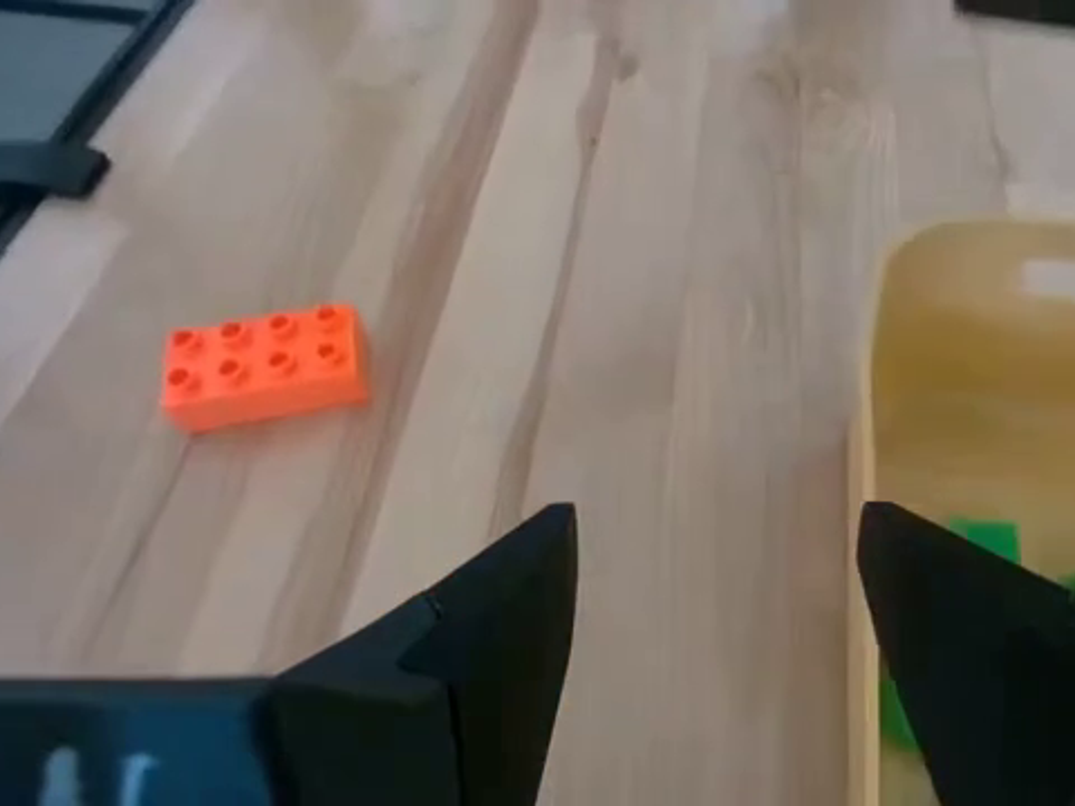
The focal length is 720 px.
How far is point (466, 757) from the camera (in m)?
0.061
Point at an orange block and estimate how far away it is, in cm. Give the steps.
Pixel: (265, 366)
Endpoints: (163, 386), (364, 351)
Size in pixels = sqrt((364 - 163)^2 + (386 - 351)^2) = 204 px
Actual size: about 6.3 cm
Distance = focal length * actual size / size in pixels = 720 * 6.3 / 204 = 22.2 cm
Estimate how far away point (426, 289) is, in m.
0.278
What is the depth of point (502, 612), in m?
0.070
